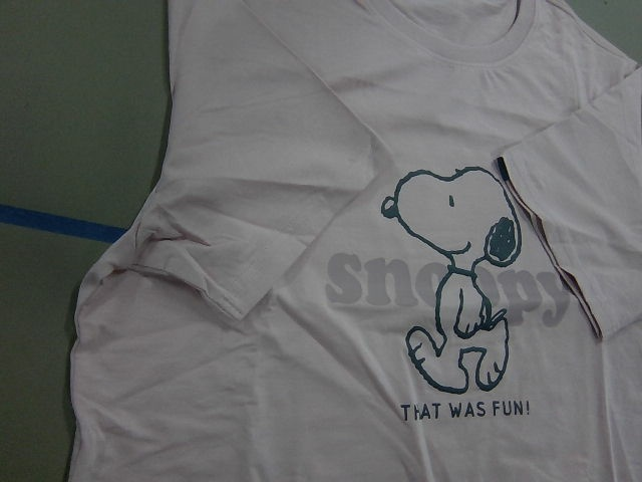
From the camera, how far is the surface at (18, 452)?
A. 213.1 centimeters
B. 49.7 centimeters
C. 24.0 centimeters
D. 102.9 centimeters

C

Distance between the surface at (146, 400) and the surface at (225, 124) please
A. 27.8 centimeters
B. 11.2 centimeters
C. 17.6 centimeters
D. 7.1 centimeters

C

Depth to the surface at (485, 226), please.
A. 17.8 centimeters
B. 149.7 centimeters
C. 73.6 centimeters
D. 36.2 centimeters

D

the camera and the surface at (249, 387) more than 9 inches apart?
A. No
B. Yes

B

